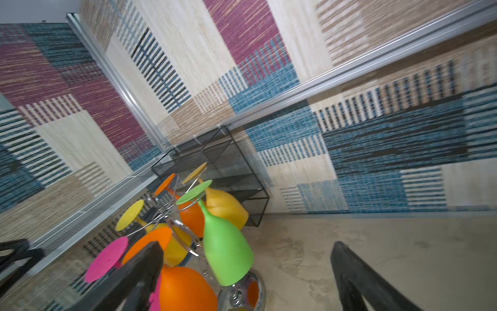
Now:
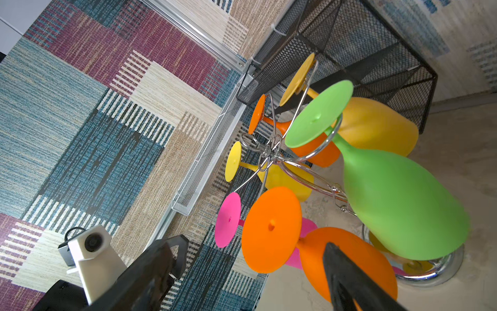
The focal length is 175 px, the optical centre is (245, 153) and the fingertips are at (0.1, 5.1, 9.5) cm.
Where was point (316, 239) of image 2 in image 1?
[174, 269]
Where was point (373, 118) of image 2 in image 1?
[229, 205]
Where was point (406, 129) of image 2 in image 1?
[242, 214]
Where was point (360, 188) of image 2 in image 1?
[210, 237]
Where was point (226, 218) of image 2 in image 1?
[105, 258]
